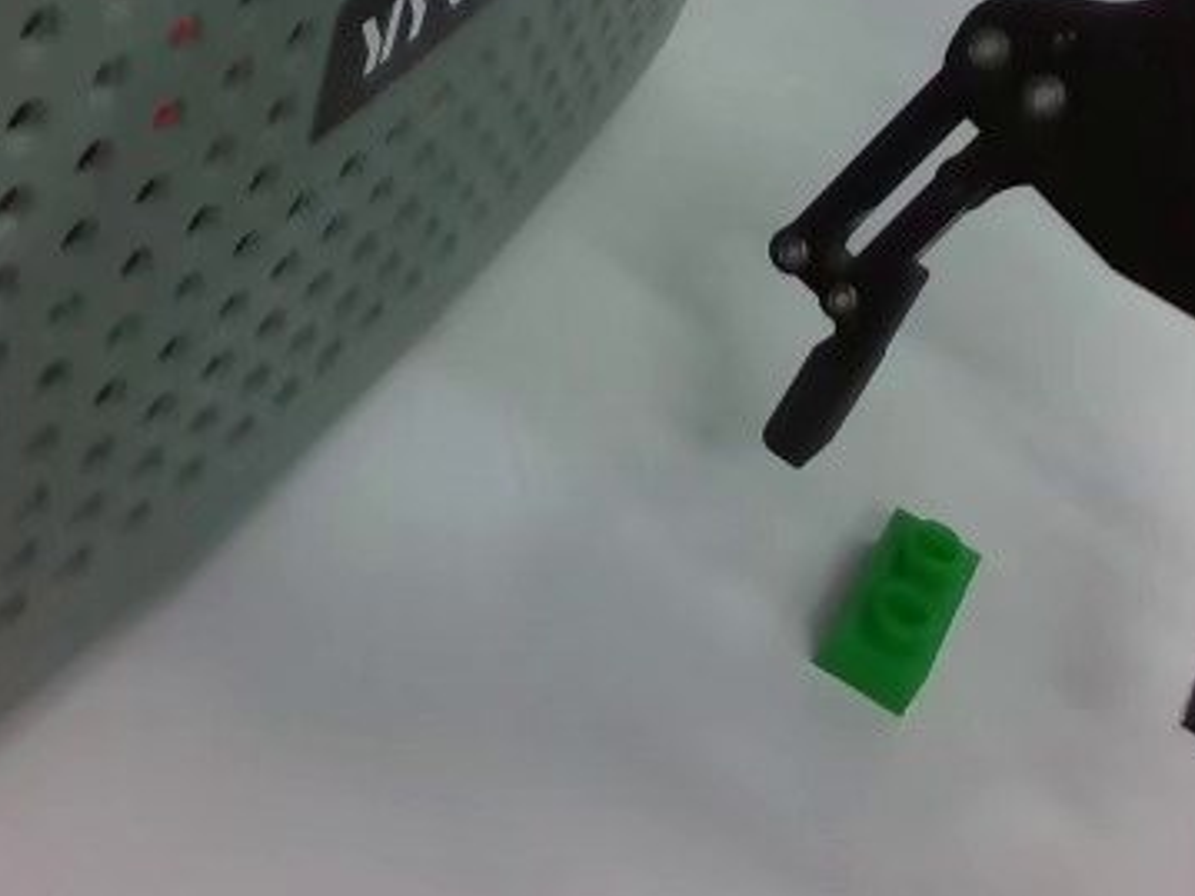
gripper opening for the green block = 1.5 cm
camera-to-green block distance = 30.9 cm
